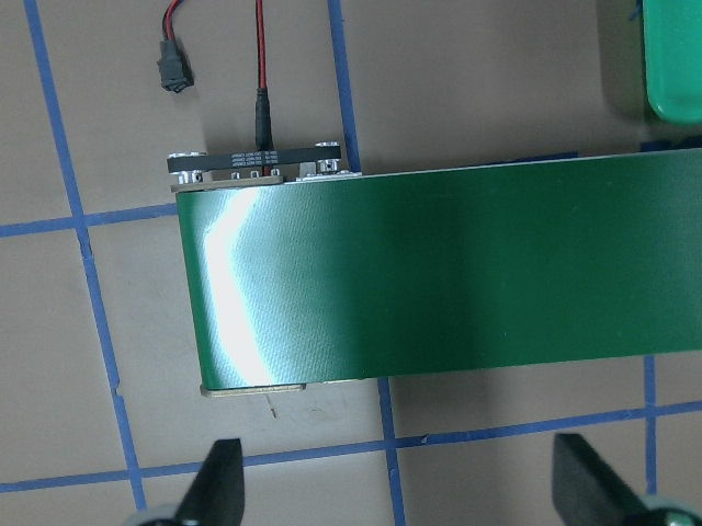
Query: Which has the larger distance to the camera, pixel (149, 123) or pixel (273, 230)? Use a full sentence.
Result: Depth comparison of pixel (149, 123) and pixel (273, 230): the farther is pixel (149, 123).
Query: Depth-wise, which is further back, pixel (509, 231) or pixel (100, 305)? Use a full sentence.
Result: Checking pixel (509, 231) against pixel (100, 305), the farther from the camera turns out to be pixel (100, 305).
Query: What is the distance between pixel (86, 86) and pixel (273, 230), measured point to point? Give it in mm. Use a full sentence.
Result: Between pixel (86, 86) and pixel (273, 230), the distance is 208 mm.
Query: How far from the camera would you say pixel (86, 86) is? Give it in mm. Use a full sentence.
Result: Along the camera's viewing axis, pixel (86, 86) is 413 mm out.
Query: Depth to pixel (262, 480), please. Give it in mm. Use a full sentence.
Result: The scene depth at pixel (262, 480) is 477 mm.
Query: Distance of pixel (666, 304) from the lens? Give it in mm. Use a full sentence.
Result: Seen from the camera, pixel (666, 304) lies at a depth of 370 mm.
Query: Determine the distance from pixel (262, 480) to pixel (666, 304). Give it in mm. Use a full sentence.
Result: Measured point to point, pixel (262, 480) and pixel (666, 304) are 374 mm apart.
